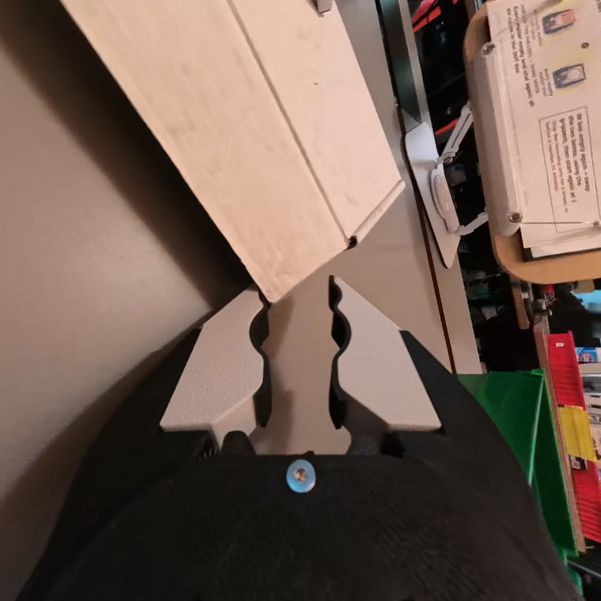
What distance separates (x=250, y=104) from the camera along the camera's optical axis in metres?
0.097

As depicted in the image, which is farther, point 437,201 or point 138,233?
point 437,201

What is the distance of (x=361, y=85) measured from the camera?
0.528 ft

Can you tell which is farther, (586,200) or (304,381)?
(586,200)

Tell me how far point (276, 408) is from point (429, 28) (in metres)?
2.661

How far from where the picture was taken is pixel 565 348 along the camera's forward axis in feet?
4.456

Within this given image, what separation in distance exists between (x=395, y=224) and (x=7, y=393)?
33.0cm

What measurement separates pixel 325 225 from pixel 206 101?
0.064 metres

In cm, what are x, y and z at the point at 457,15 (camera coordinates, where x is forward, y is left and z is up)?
(130.5, -81.2, 147.5)

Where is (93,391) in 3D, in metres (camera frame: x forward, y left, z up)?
(0.094, 0.077, -0.034)

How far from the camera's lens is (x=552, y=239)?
0.275m

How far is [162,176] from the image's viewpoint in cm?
12.1

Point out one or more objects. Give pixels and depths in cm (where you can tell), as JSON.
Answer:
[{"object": "green bin", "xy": [507, 439]}, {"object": "box", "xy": [243, 130], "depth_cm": 9.7}]

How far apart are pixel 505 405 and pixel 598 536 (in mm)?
2058

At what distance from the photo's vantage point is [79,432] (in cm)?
8.9

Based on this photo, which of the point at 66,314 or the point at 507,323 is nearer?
the point at 66,314

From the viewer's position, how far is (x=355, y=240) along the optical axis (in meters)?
0.130

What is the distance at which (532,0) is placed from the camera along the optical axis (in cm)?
27.8
